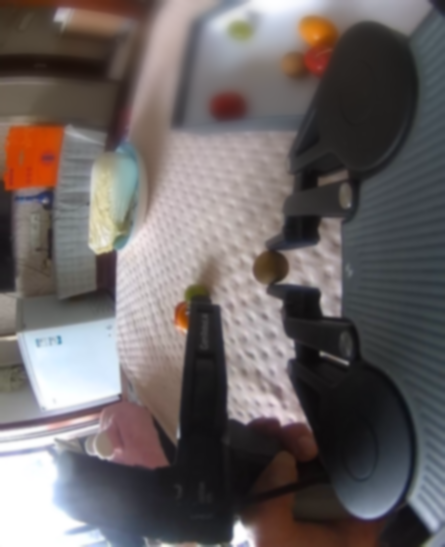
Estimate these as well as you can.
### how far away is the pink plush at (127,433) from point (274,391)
35.0 cm

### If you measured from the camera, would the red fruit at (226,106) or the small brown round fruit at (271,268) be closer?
the small brown round fruit

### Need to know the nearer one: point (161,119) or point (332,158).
point (332,158)

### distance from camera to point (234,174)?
24.8 cm

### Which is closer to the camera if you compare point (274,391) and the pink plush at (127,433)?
point (274,391)

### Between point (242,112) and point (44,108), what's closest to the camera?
point (242,112)

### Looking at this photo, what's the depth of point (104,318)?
171.5 cm

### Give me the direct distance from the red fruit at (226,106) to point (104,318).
177.3 cm

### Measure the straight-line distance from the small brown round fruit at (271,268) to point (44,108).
213.4 cm

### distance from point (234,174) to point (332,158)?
19.3 cm

